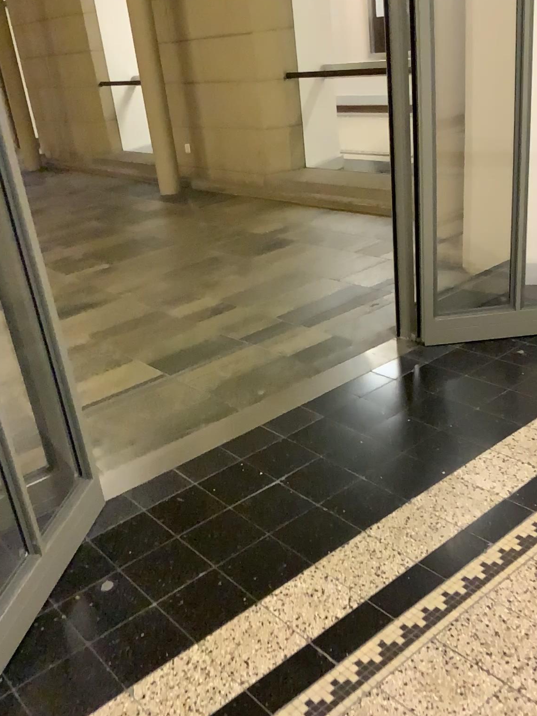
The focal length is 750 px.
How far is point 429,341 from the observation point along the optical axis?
331cm

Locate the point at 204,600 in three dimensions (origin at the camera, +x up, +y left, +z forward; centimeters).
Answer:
(-66, 17, 200)

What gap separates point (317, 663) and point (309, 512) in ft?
2.00

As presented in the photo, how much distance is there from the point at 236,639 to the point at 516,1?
240cm

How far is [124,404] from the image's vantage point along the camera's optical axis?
123 inches

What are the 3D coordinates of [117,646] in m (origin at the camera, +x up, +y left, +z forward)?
(-0.73, 0.39, 1.88)

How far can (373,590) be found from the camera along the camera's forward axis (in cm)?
197

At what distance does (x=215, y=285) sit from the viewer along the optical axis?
451 centimetres

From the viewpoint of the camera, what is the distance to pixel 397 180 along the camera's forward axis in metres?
3.14

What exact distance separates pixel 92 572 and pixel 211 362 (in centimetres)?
146

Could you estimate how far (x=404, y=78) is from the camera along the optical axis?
296 centimetres

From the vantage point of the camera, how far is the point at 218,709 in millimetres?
1667

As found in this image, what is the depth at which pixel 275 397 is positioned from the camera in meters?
3.04

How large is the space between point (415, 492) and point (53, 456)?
1.13 metres

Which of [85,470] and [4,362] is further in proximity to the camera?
[85,470]

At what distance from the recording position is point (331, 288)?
422 cm

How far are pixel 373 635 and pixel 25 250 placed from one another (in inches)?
56.4

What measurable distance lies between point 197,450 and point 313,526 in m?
0.64

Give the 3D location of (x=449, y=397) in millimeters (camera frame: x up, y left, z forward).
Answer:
(-151, -695, 2855)
